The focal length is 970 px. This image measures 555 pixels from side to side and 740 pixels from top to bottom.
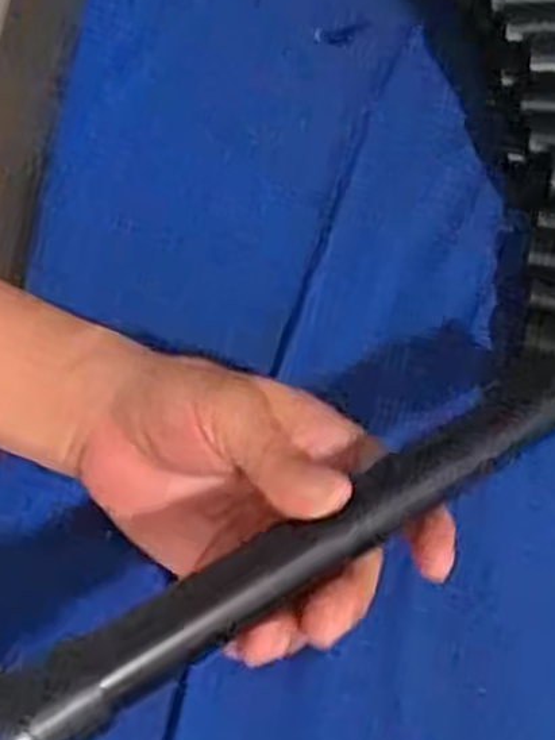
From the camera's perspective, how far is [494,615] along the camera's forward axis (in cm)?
38.9

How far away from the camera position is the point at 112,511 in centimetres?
39.7

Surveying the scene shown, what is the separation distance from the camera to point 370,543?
1.144ft

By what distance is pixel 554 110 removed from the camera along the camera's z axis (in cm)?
49.4

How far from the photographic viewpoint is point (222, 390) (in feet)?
1.216

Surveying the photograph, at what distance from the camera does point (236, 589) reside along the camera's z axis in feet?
1.072
